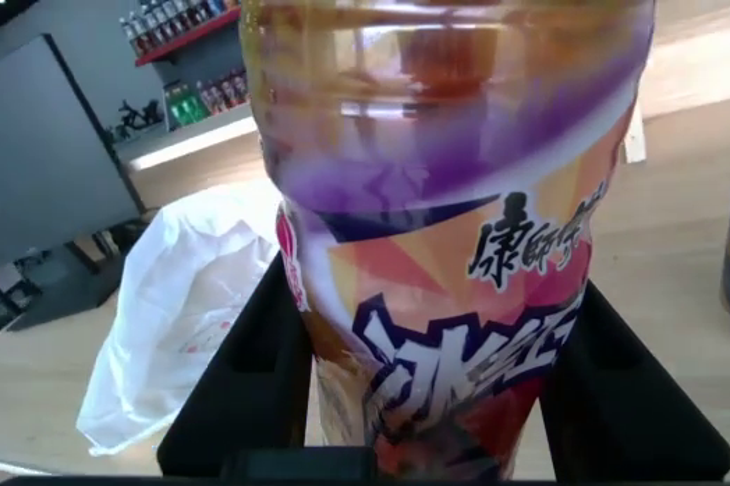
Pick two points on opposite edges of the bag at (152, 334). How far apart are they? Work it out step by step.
Real size ≈ 31.8 cm
Edge pixels: (88, 437), (246, 184)
Size in the image = √((246 - 88)² + (437 - 184)²) = 298 px
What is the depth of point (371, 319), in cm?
7.5
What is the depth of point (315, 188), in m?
0.067
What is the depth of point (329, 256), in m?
0.072
